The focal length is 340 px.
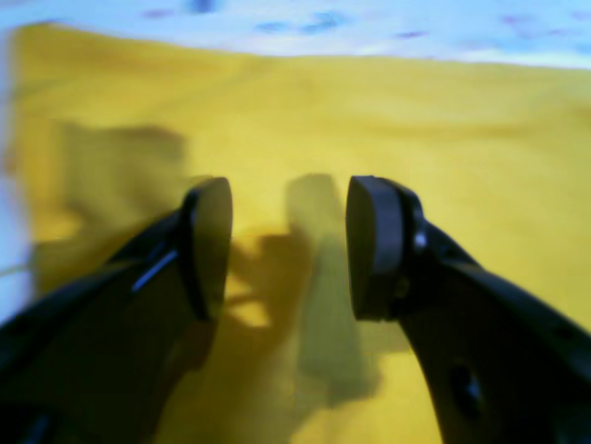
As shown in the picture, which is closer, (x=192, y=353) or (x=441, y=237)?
(x=441, y=237)

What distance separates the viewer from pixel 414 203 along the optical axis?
86 millimetres

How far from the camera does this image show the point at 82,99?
126mm

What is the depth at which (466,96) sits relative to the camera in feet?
0.527

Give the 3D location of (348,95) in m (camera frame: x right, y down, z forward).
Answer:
(0.024, -0.056, 0.148)

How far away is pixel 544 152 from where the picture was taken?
162 mm

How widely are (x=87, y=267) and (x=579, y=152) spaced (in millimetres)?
228

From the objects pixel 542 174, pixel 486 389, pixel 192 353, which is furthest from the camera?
pixel 542 174

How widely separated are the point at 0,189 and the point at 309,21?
0.139 metres

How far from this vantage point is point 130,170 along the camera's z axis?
12.6cm

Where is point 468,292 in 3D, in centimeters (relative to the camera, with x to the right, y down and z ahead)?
(3.6, 1.5, 6.8)

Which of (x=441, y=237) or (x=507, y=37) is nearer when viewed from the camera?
(x=441, y=237)

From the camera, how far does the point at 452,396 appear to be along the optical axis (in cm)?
7.3

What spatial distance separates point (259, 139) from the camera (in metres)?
0.137

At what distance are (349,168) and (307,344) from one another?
0.239ft

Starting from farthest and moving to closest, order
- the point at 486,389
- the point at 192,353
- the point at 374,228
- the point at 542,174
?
1. the point at 542,174
2. the point at 192,353
3. the point at 374,228
4. the point at 486,389

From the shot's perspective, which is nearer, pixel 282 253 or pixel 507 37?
pixel 282 253

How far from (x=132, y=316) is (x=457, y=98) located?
16.3 cm

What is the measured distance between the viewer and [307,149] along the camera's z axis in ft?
0.458

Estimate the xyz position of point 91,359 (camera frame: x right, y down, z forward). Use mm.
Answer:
(-37, 25, 61)

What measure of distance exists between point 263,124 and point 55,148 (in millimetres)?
77

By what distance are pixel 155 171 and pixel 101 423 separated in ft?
0.288

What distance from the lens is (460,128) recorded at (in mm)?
156
